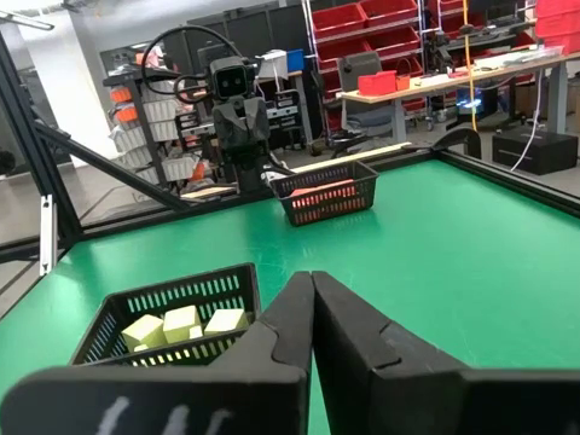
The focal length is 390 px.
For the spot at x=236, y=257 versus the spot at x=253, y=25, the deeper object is the spot at x=253, y=25.
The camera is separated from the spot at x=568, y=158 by 2.84 meters.
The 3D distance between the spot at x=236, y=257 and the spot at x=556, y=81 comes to 3.19 meters.
